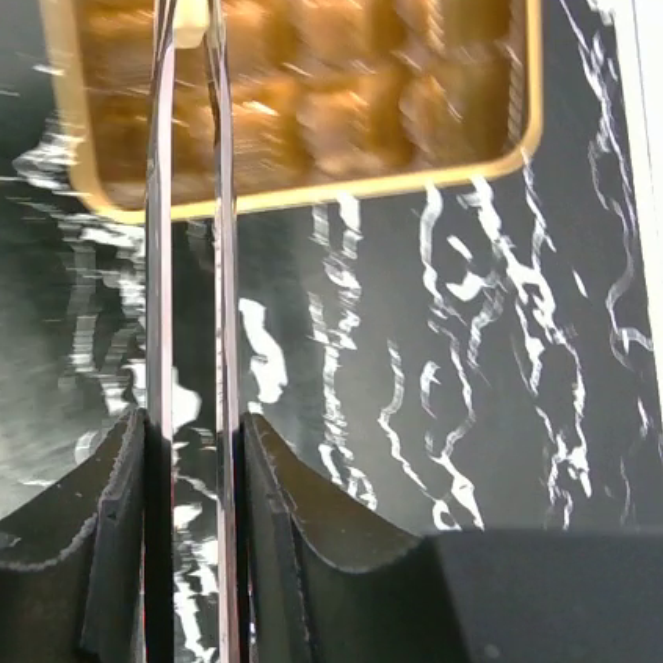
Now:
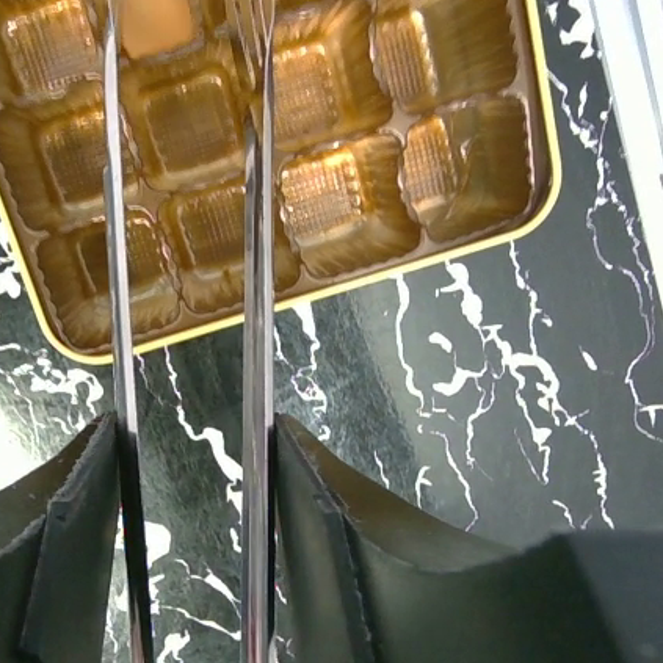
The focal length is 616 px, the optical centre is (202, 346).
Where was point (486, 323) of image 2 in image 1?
[499, 235]
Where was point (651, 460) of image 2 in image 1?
[620, 382]
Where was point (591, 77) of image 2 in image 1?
[604, 32]
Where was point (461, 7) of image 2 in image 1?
out of view
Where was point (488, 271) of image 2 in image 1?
[505, 189]
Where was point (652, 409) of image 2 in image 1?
[626, 334]
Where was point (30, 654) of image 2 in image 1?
on the gripper
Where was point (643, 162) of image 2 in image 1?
[637, 112]
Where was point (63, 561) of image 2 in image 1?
on the gripper
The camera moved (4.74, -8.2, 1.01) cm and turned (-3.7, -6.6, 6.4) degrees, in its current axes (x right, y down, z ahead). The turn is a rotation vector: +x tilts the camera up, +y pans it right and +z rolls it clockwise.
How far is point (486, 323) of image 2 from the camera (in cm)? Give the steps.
Same point in image 1: (499, 235)
Lens distortion: small
Without the rotation = (499, 235) rotated by (3.7, 6.6, -6.4) degrees = (580, 145)
Parallax in y = 145 - 323 = -178 px
Pixels from centre = 145 - 346 = -201 px
Depth = (focal length * move down - pixels from centre * move ahead) / parallax = (616 * (-8.2) - (-201) * 1.01) / (-178) = (-5051.2 - (-203.01)) / (-178) = -4848.19 / (-178) = 27.2 cm
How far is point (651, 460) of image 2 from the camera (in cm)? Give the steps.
Same point in image 1: (620, 382)
Lens distortion: too large to triangulate
Depth by eye ≈ 28.7 cm
